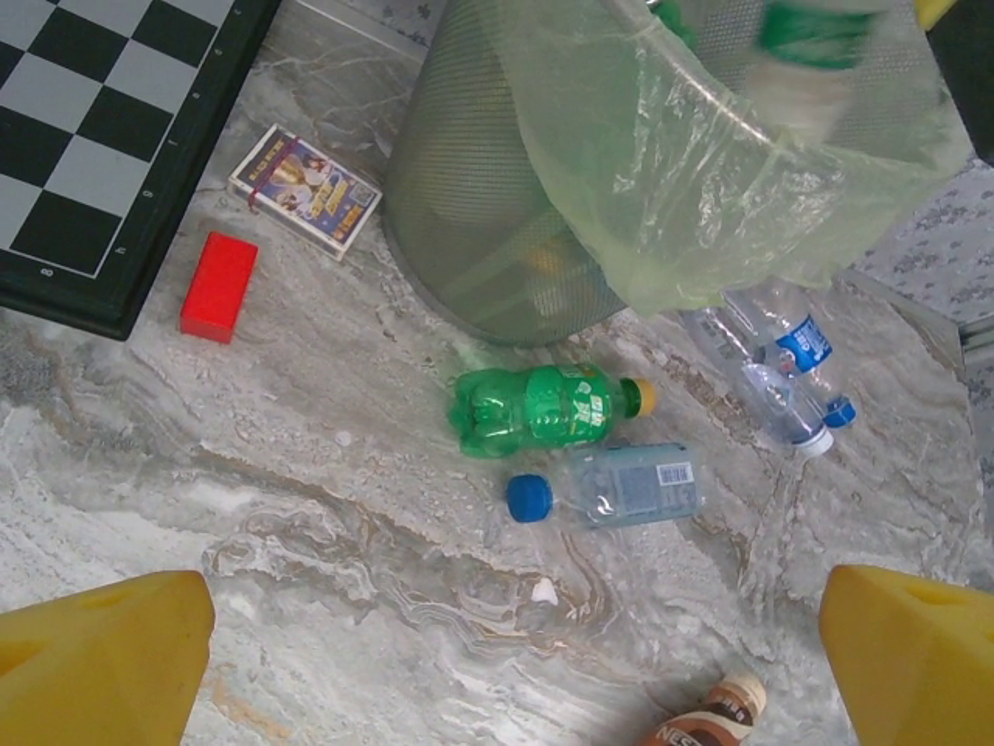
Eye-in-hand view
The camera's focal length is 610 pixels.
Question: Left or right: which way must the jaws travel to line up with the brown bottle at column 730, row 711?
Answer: right

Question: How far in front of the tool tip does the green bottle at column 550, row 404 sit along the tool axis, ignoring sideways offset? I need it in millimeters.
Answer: 298

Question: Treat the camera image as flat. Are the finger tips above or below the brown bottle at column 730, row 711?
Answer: Above

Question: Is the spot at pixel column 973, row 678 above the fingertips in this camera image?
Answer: No

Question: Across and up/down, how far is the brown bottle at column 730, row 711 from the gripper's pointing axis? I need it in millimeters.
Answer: 161 right / 339 down

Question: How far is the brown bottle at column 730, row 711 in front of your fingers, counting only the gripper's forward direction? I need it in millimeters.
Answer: 224

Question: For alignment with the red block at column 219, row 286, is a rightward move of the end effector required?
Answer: No

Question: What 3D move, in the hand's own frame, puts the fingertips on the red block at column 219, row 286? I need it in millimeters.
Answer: 177 left / 39 down / 283 forward

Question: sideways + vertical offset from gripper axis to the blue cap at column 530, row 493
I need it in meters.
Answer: 0.013 right / 0.176 down

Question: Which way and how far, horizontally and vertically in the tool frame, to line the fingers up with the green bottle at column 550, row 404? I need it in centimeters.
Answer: 2.6 right / 12.6 down

